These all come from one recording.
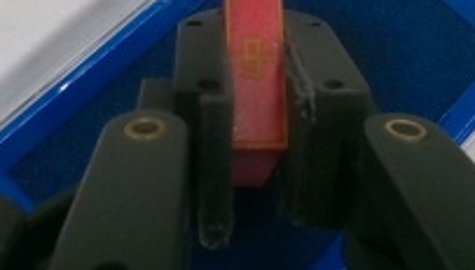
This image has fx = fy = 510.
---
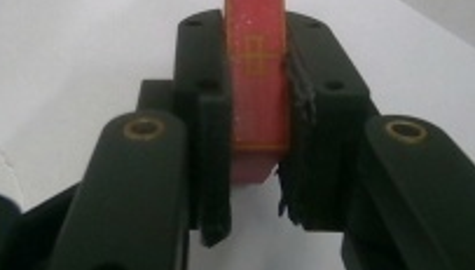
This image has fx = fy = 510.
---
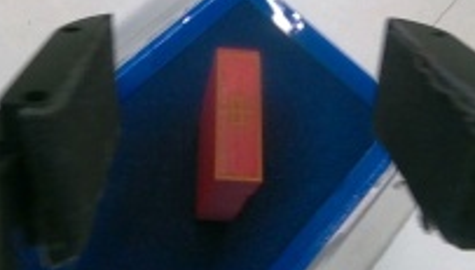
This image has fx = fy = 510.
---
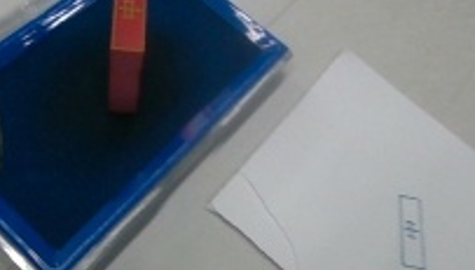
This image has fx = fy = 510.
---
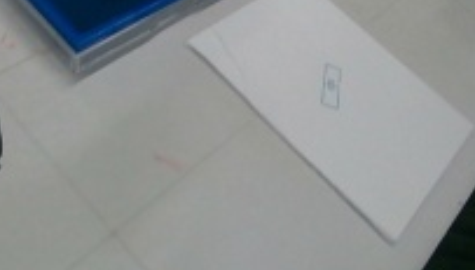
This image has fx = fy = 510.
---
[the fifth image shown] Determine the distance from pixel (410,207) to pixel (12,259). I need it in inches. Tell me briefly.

The direct distance between pixel (410,207) and pixel (12,259) works out to 7.5in.

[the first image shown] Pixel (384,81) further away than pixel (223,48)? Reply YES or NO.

YES

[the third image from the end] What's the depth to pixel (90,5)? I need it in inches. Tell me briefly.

The range from the camera to pixel (90,5) is 7.2in.

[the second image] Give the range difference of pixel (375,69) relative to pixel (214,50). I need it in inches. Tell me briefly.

Pixel (375,69) sits deeper in the scene than pixel (214,50), by 1.7in.

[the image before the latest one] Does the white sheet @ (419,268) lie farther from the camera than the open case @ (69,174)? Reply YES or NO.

YES

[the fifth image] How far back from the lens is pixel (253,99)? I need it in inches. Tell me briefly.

The distance between the lens and pixel (253,99) is 10.5in.

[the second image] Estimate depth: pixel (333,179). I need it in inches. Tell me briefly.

Pixel (333,179) has a depth from the camera of 3.5in.

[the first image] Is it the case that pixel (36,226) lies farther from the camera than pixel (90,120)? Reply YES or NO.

NO

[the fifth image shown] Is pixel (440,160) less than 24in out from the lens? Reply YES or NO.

YES

